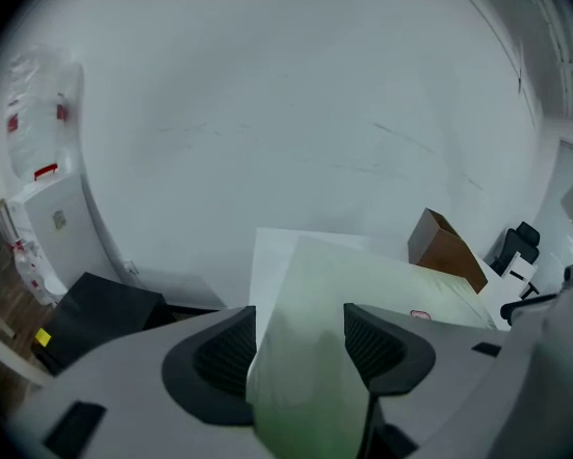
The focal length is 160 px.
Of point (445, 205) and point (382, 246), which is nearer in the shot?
point (382, 246)

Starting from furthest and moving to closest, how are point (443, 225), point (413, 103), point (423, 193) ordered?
1. point (423, 193)
2. point (413, 103)
3. point (443, 225)

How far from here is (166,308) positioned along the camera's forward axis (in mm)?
463

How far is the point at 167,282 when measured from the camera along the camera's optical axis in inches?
27.16

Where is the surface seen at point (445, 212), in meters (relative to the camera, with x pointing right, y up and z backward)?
(0.878, 0.093, -0.619)

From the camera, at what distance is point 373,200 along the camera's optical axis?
550 mm

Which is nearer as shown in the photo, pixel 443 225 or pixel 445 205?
pixel 443 225

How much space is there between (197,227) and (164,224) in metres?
0.134

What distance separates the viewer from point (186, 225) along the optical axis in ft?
1.767

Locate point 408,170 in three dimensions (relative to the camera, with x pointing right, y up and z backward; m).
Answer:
(0.477, 0.238, -0.492)

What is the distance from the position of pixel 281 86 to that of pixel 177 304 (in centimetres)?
112.7

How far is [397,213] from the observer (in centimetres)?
59.3

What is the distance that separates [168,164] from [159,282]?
614 millimetres

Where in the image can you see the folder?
[387, 284]

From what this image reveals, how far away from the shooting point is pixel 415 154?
46.0 cm

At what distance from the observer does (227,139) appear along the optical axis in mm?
412

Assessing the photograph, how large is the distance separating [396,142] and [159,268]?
3.689 ft

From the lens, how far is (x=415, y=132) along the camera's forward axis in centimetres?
41.7
